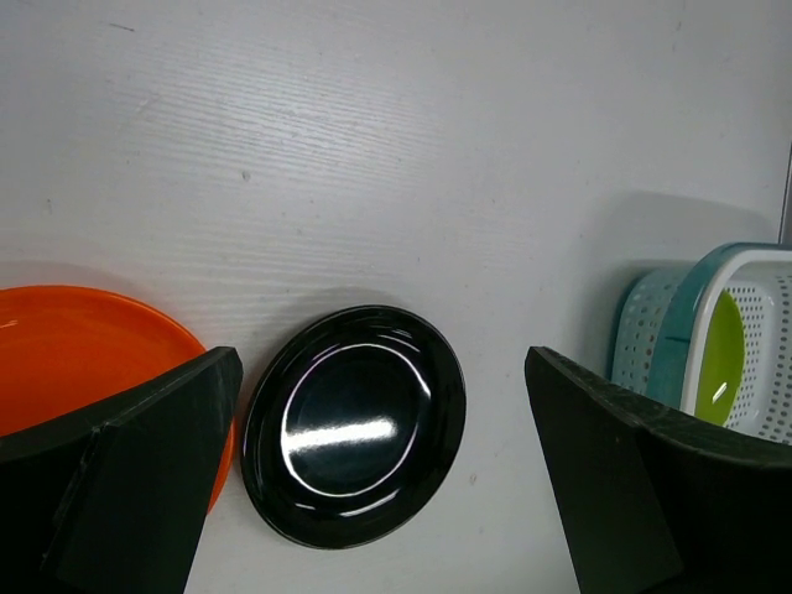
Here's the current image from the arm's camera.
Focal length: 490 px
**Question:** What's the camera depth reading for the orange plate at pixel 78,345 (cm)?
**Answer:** 21.9 centimetres

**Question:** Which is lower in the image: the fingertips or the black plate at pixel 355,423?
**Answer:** The black plate at pixel 355,423

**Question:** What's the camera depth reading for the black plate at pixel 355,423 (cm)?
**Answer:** 30.0 centimetres

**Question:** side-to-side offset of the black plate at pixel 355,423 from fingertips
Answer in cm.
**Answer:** Left 2.1 centimetres

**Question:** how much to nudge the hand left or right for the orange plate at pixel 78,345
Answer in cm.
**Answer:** Left 14.1 centimetres

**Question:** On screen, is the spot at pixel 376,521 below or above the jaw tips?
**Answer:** Below

